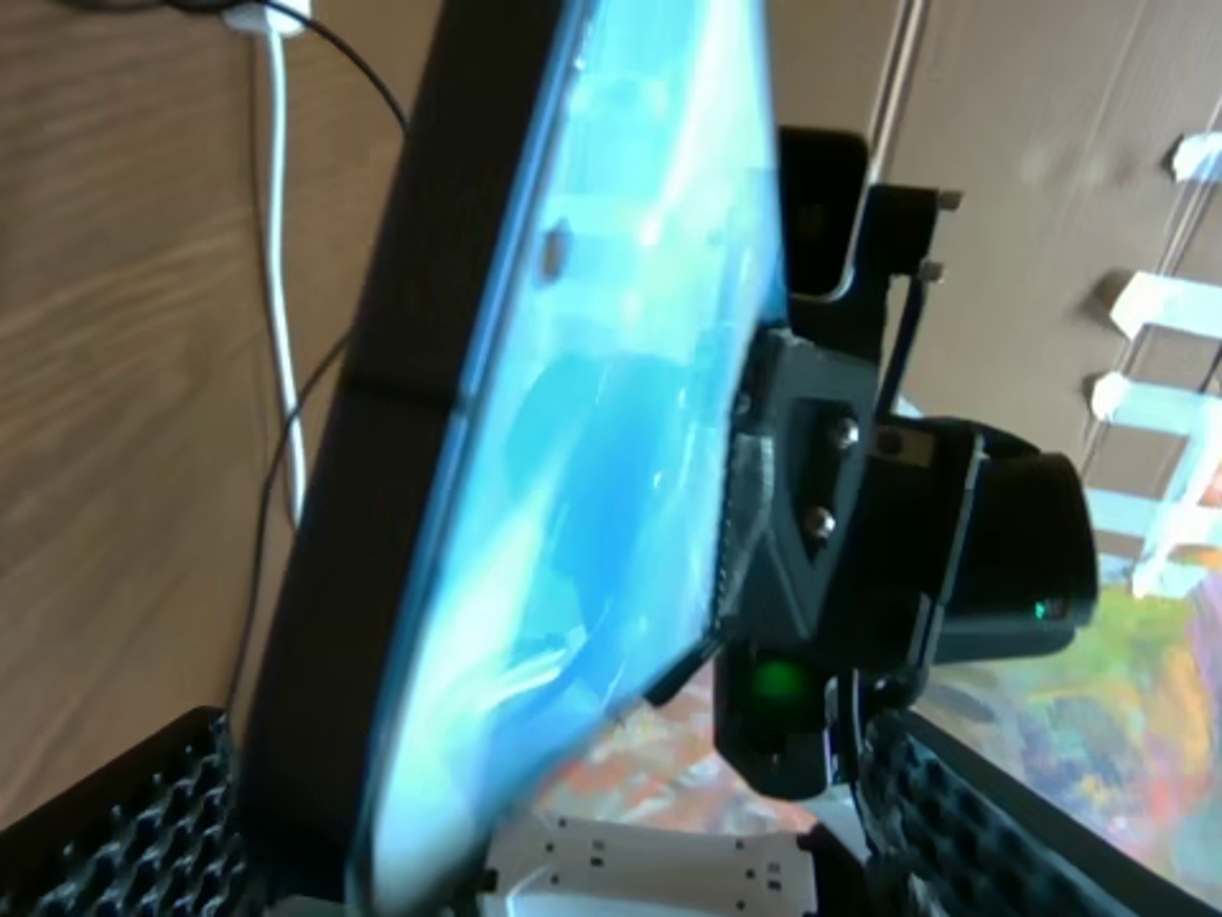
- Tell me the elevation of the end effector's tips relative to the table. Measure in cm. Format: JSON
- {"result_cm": 21.3}
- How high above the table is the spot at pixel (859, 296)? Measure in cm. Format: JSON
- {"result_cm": 27.7}
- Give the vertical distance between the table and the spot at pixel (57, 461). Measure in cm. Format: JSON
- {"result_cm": 0.0}
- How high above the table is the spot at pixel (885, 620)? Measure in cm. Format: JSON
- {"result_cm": 28.5}
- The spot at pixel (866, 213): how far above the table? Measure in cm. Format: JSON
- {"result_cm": 27.6}
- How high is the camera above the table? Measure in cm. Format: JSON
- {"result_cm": 21.9}
